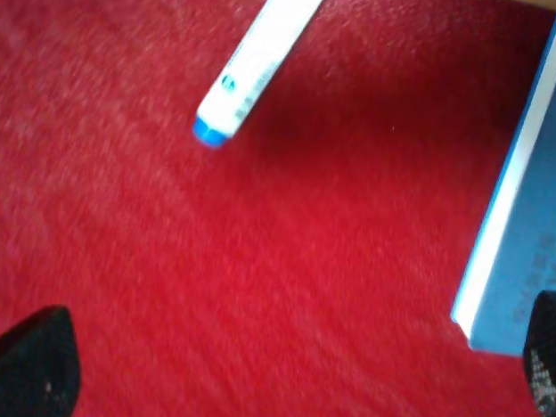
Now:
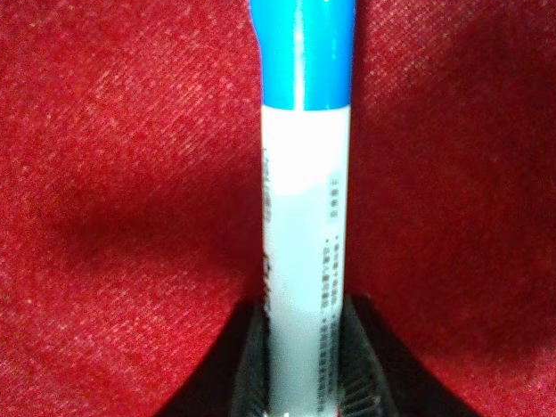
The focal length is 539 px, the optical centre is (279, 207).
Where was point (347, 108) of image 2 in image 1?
out of view
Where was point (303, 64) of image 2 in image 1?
out of view
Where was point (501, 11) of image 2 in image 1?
out of view
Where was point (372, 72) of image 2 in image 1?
out of view
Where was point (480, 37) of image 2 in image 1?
out of view
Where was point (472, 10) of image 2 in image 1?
out of view
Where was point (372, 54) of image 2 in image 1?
out of view
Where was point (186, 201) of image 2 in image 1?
out of view
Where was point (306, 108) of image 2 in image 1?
out of view
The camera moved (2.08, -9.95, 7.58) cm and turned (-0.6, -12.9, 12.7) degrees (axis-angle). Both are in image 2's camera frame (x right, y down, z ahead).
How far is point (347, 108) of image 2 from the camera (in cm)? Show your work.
In image 1: out of view, so can't triangulate
Estimated depth: about 9.0 cm
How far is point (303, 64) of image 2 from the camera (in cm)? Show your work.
In image 1: out of view, so can't triangulate
Estimated depth: about 8.3 cm
